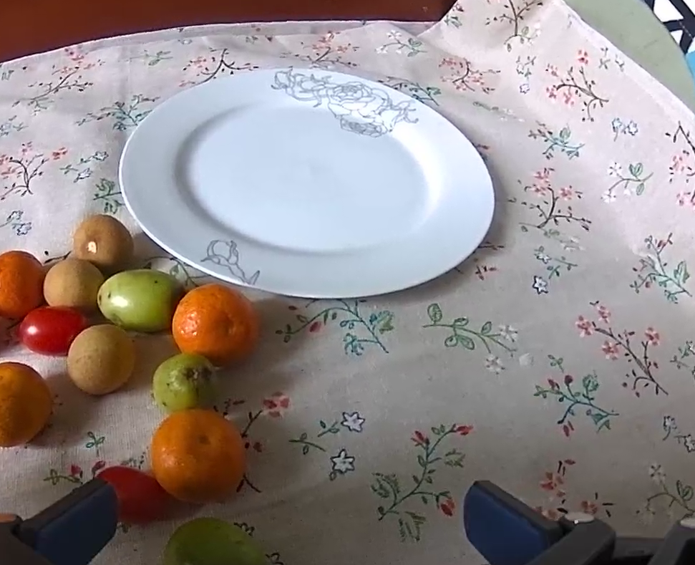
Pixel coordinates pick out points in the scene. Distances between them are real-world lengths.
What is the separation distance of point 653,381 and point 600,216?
122 mm

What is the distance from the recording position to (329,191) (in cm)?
28.2

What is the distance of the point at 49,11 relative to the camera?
331 millimetres

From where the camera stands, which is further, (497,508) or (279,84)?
(279,84)

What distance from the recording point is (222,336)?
0.19 m

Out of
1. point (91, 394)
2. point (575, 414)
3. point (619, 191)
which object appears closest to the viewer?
point (91, 394)

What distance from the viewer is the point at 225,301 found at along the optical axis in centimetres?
19.6

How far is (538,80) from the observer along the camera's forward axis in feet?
1.24

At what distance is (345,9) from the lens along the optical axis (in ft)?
1.35

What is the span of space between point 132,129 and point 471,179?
0.21m

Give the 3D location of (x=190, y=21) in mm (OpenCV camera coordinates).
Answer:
(-120, -217, 385)

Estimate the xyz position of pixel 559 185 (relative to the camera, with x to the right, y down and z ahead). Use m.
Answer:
(0.139, -0.066, 0.329)

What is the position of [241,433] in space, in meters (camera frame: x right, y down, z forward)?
(-0.039, 0.056, 0.189)

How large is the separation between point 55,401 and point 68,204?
12.0 cm

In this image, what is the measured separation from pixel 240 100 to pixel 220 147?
1.90 inches

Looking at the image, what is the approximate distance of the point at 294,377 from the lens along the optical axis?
208 millimetres

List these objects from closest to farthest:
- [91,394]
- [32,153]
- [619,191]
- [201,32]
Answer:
[91,394] → [32,153] → [619,191] → [201,32]

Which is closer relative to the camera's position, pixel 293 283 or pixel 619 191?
pixel 293 283

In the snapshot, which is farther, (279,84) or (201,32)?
(201,32)

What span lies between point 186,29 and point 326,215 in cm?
23.7

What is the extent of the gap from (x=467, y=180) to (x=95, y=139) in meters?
0.22

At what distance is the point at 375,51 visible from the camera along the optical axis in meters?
0.41

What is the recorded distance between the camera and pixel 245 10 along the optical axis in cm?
39.1
